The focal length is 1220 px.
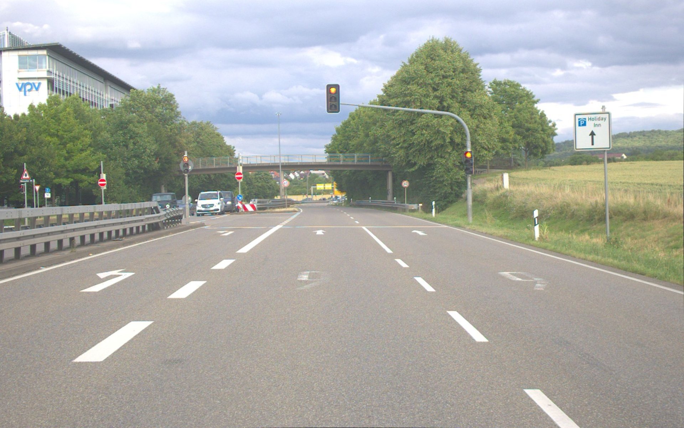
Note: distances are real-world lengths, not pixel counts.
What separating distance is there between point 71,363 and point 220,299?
6.16m

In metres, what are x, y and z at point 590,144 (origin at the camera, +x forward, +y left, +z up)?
(32.37, -6.65, 1.71)

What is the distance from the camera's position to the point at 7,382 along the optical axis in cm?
965

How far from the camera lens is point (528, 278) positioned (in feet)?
67.5

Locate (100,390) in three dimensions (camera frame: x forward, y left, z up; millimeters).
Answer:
(9236, 1808, -1356)

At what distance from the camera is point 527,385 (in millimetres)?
9484

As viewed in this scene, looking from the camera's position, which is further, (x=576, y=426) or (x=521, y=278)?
(x=521, y=278)

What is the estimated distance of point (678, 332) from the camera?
13066 millimetres

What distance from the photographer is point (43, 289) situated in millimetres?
18472

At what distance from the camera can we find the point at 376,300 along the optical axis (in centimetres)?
1659

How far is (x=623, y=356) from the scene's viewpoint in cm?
1127

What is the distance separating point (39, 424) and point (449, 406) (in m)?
2.77

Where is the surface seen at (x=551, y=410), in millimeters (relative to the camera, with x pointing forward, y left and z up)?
(8423, -1462, -1374)

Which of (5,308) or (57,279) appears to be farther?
(57,279)

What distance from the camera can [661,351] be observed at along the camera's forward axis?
1149 cm

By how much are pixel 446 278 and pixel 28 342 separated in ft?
32.3

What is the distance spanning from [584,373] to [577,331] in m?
2.88

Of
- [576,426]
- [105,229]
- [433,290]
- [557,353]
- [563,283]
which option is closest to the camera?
[576,426]

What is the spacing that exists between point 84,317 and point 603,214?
110 feet

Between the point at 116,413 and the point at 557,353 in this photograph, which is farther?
the point at 557,353

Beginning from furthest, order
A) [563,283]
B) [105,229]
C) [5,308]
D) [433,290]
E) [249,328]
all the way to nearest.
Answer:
[105,229] → [563,283] → [433,290] → [5,308] → [249,328]

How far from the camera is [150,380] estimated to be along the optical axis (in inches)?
380

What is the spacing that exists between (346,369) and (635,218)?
32.7m
